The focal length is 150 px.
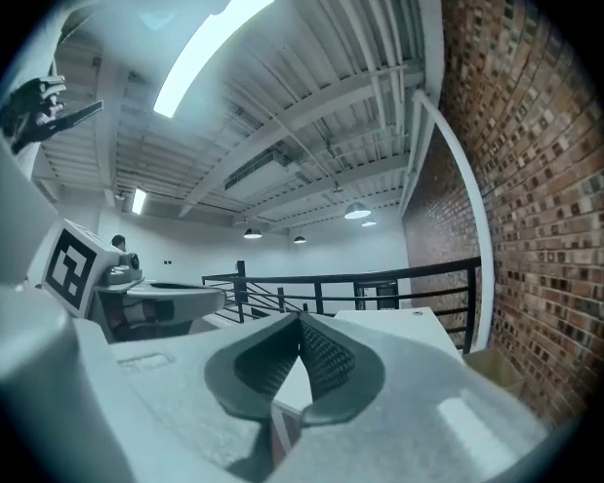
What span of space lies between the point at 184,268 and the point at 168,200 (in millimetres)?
1968

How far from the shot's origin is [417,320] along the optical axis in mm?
609

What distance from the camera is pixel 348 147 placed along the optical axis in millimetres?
2270

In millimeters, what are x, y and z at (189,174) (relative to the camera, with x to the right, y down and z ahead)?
(-2220, -1331, 2345)

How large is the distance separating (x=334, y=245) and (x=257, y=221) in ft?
11.876

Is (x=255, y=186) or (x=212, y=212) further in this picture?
(x=212, y=212)

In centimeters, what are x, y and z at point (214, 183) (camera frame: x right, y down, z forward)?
(-161.9, -106.2, 237.8)

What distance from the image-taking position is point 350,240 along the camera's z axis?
20.850 ft

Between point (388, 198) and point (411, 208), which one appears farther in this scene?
point (388, 198)

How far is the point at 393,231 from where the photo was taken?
5.527 metres

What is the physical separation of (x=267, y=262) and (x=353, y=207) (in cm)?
486.5

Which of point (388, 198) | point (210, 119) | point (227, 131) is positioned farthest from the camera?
point (388, 198)

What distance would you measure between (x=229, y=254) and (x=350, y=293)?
207.45 inches

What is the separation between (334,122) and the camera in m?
1.747

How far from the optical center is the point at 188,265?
369.0cm

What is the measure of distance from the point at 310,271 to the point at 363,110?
21.598 ft

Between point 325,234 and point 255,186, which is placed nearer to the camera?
point 255,186

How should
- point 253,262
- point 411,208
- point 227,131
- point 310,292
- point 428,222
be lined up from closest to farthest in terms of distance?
point 227,131 < point 428,222 < point 411,208 < point 253,262 < point 310,292

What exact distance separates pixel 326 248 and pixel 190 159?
237.07 inches

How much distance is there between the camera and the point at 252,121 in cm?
159.1

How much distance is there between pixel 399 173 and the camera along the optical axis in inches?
128.00

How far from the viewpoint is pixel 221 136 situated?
1706 millimetres

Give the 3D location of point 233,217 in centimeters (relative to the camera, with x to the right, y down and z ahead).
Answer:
(-252.4, -90.0, 511.5)
